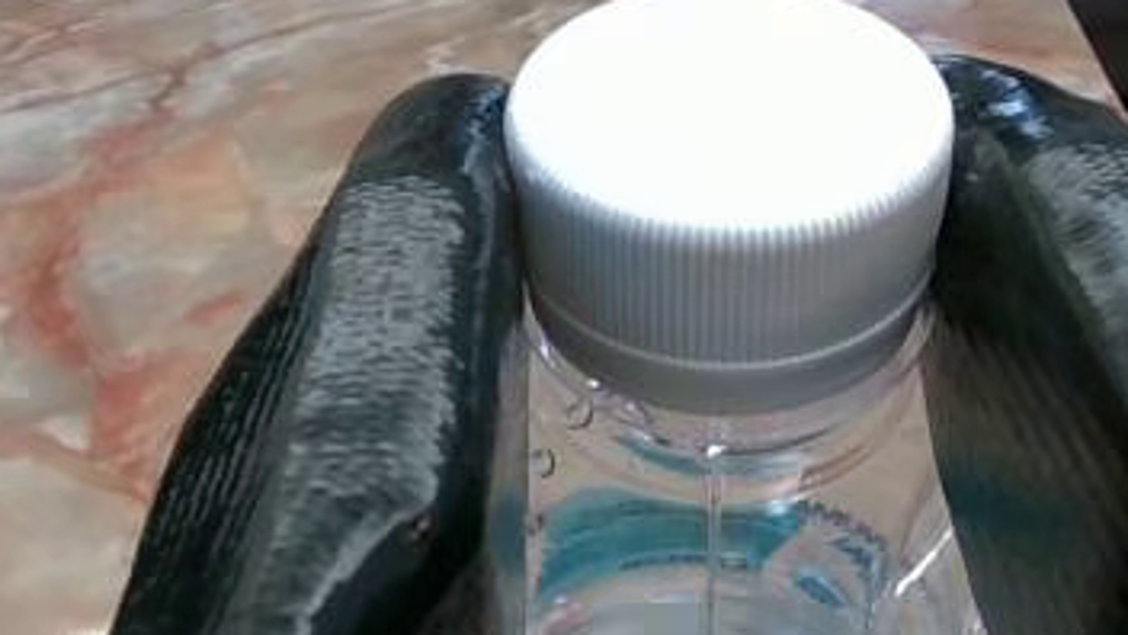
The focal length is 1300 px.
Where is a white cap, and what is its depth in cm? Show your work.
Pixel: (725, 145)
Edge pixels: (520, 197), (943, 197)
Size in pixels = 943 − 520 = 423 px
True size ≈ 2.5 cm
Depth = focal length × true size ÷ size in pixels = 1300 × 2.5 ÷ 423 = 7.7 cm
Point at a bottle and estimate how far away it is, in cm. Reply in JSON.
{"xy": [690, 84], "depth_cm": 8.5}
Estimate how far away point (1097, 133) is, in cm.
7.5
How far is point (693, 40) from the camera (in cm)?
9.0
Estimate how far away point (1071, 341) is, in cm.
6.4
